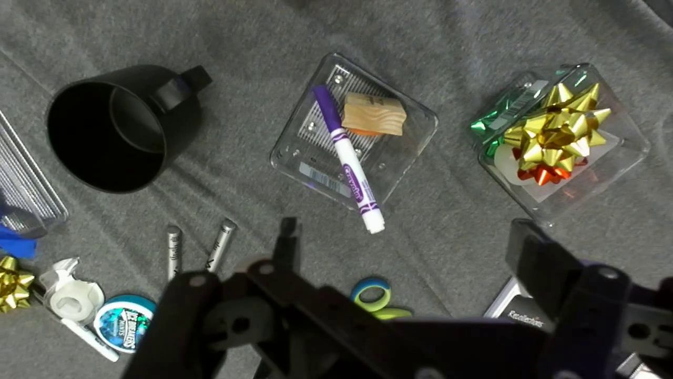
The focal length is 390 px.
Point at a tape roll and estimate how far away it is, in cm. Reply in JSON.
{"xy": [75, 301], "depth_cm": 44.7}
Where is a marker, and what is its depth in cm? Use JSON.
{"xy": [356, 178], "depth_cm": 32.2}
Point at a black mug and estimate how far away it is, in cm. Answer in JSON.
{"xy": [122, 115], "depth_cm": 34.6}
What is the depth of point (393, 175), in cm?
39.7
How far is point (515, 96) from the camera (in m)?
0.339
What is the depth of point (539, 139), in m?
0.287
